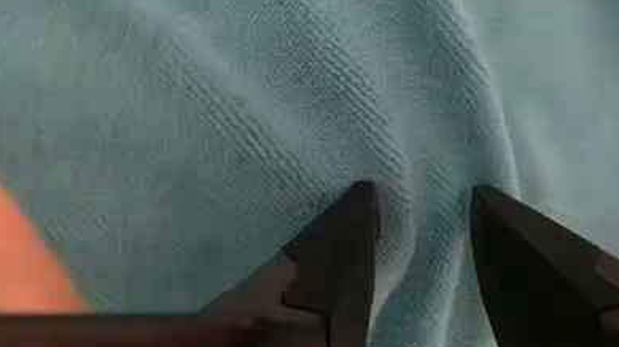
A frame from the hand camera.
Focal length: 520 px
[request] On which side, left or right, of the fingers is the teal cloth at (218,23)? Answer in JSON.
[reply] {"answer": "left"}
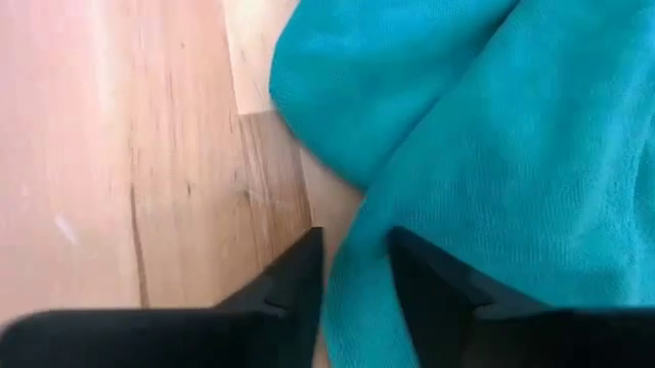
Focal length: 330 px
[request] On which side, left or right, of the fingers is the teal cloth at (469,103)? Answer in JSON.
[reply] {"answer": "right"}
